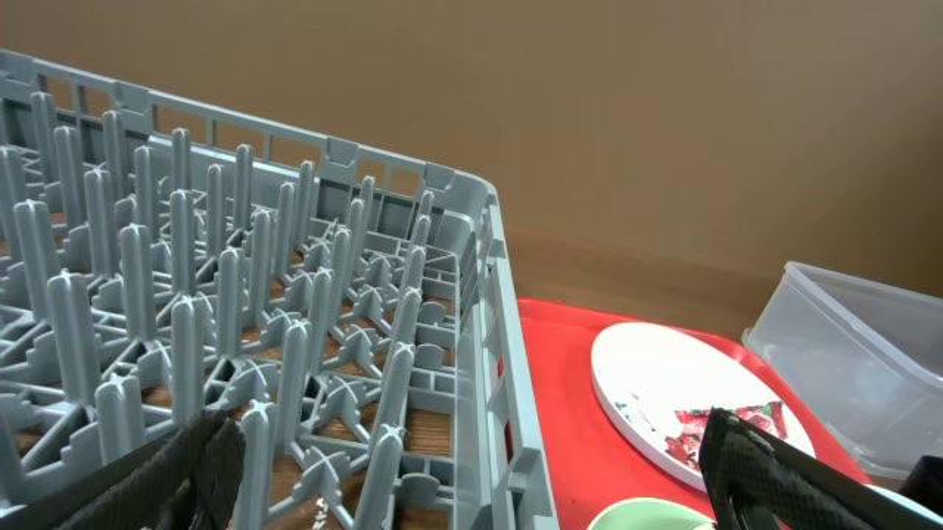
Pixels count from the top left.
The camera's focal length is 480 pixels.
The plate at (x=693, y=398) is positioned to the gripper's right.
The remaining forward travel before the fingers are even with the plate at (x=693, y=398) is 9.4 inches.
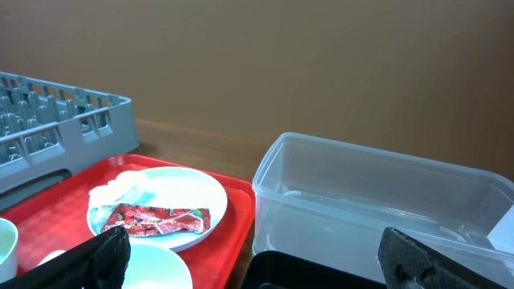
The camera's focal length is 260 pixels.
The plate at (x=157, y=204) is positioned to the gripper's left.
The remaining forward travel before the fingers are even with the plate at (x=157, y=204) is 9.4 inches.
